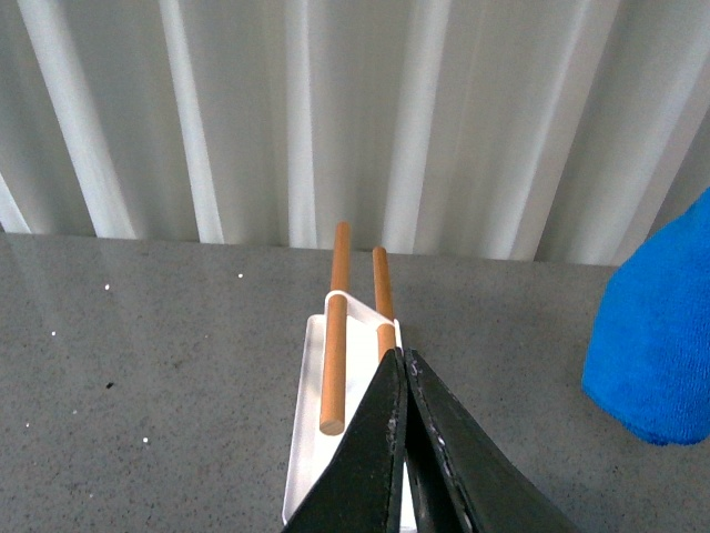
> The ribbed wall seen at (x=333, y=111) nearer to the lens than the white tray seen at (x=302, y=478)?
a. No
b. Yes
a
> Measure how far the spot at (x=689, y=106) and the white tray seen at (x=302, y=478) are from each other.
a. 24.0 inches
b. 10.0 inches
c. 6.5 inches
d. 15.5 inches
a
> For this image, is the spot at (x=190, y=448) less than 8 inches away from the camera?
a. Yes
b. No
b
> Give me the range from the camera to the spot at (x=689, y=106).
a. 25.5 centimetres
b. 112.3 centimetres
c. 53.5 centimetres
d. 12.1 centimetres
c
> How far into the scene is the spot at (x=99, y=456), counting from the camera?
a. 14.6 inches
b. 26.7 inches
a
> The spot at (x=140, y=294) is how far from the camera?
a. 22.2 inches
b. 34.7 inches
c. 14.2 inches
a
